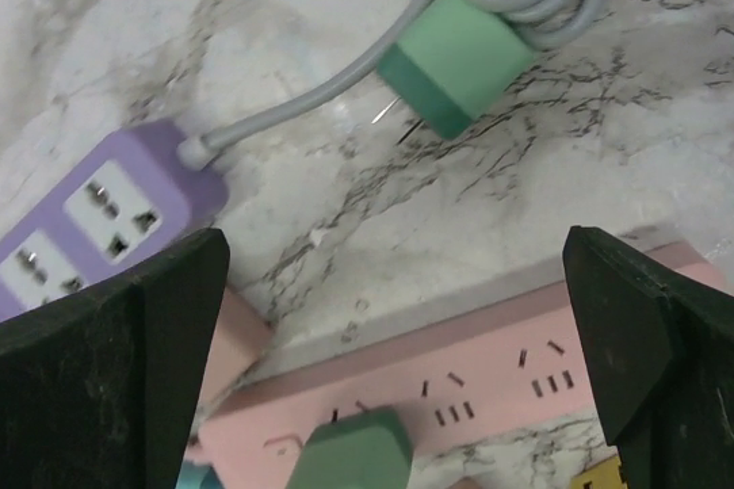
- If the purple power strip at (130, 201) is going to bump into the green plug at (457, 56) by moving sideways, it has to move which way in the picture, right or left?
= right
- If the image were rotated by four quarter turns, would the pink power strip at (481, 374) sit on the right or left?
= right
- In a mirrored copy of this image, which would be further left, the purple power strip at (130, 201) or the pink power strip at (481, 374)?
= the pink power strip
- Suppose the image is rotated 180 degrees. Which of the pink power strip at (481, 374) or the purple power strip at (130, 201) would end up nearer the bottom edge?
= the purple power strip
